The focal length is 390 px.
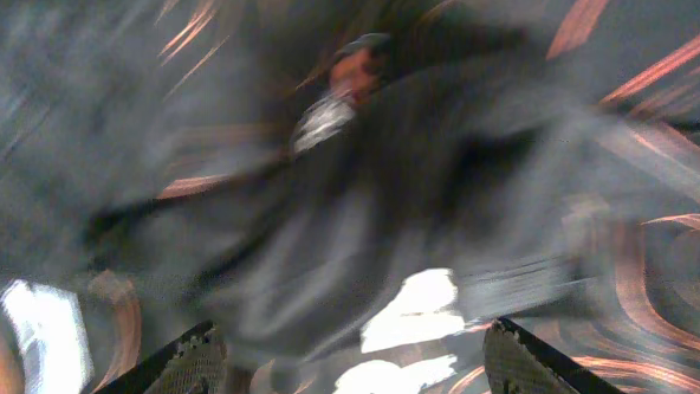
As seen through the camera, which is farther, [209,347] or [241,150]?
[241,150]

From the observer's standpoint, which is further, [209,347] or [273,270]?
[273,270]

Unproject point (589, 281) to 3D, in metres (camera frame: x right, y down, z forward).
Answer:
(0.108, 0.038, 0.170)

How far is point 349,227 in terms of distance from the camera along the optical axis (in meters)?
0.173

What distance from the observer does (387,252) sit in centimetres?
17.3

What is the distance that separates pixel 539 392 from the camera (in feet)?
0.230

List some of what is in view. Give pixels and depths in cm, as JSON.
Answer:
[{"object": "lettering", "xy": [425, 310], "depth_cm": 17.4}]

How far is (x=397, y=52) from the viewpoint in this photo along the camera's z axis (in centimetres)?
16.7

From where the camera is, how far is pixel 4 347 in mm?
184

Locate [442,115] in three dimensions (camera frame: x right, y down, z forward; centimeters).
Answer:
(4.1, -3.6, 16.8)

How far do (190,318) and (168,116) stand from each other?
9.3cm

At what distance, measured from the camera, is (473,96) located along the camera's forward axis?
6.56 inches

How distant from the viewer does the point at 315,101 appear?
17.0 centimetres

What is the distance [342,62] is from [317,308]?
4.36 inches

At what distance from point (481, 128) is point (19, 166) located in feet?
0.691

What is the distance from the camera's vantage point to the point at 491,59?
0.165 meters

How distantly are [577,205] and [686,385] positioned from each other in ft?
0.323
